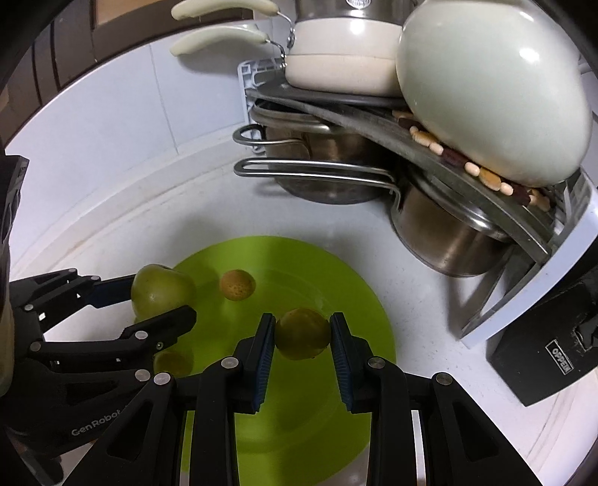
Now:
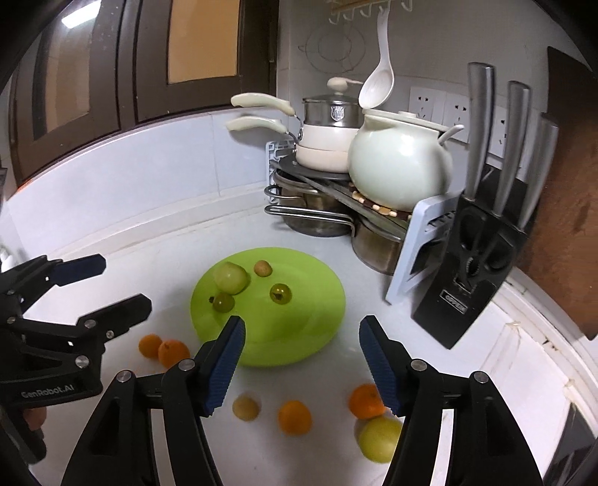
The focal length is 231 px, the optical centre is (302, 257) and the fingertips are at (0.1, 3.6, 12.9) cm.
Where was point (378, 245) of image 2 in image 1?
[437, 226]
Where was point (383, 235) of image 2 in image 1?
[454, 213]
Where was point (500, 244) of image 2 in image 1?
out of view
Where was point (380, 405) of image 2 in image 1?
out of view
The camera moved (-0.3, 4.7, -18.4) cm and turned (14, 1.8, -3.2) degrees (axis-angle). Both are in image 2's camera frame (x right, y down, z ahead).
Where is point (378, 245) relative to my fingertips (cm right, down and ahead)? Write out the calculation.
In image 1: (437, 226)
Lens distortion: too large to triangulate
Estimated depth ≈ 36.2 cm
Right of the camera ≈ 12.3 cm
Down from the camera ≈ -1.9 cm
Offset = (right, down, depth) - fingertips = (12.3, -1.9, 36.2) - (0.1, 3.6, 12.9) = (12.2, -5.5, 23.3) cm
Between the fingers? no
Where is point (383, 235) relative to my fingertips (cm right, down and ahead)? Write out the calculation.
In image 1: (454, 213)
Lens distortion: too large to triangulate
Estimated depth ≈ 33.3 cm
Right of the camera ≈ 12.2 cm
Down from the camera ≈ -3.2 cm
Offset = (right, down, depth) - fingertips = (12.2, -3.2, 33.3) - (0.1, 3.6, 12.9) = (12.1, -6.8, 20.4) cm
Between the fingers? no
